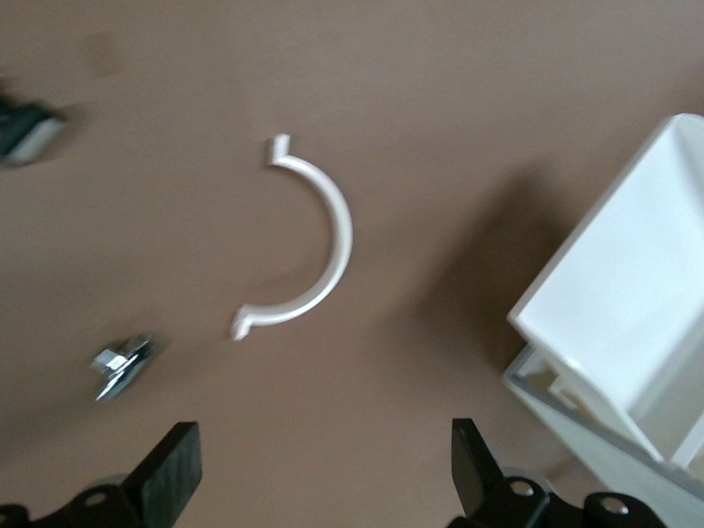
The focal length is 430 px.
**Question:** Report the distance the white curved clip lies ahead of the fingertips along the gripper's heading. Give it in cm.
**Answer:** 25

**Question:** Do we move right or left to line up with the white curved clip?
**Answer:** left

